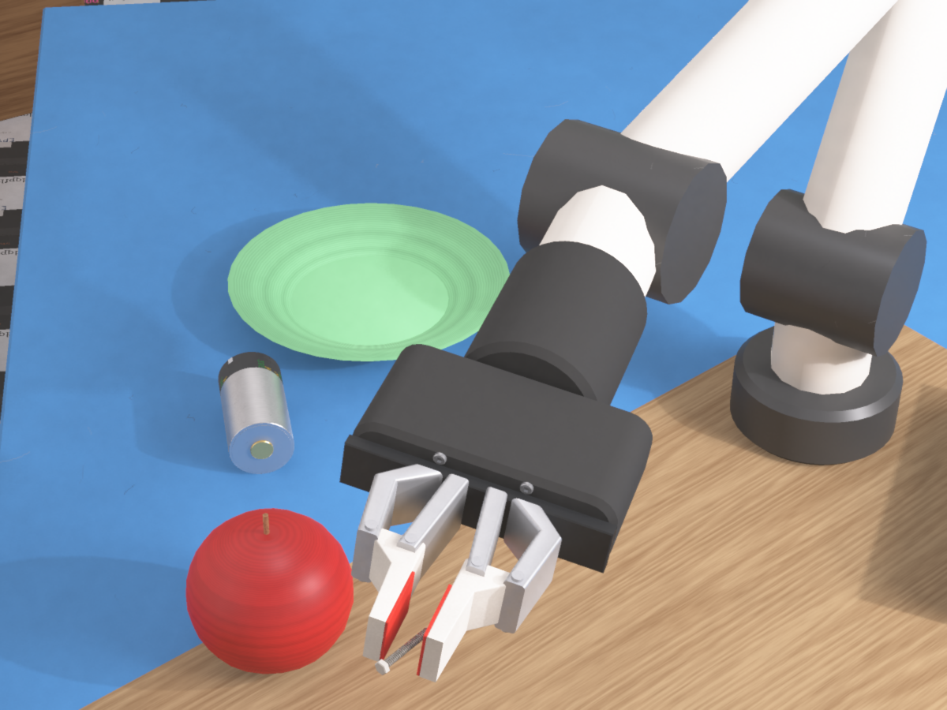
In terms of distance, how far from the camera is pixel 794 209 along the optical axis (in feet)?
3.17

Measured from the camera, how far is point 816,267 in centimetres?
95.3

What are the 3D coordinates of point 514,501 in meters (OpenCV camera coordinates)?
(0.015, 0.053, 0.716)

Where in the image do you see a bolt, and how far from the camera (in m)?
[385,664], 0.661 m

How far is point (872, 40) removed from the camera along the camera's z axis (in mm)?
948

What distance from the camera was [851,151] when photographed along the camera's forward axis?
3.121ft

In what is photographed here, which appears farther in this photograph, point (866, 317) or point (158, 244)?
point (158, 244)

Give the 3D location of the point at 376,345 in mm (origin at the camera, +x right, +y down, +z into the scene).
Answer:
(-53, -5, 1076)

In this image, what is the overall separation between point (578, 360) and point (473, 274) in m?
0.37

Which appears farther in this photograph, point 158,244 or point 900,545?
point 158,244

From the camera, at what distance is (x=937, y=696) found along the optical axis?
2.873ft

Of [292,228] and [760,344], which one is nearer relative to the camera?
[760,344]

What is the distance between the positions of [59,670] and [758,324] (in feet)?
1.45

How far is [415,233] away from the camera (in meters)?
1.15

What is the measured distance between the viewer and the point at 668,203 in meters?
0.84

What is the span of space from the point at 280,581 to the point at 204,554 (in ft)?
0.13

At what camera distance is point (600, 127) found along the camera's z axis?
2.911 feet

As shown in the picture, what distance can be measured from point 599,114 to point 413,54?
148 millimetres
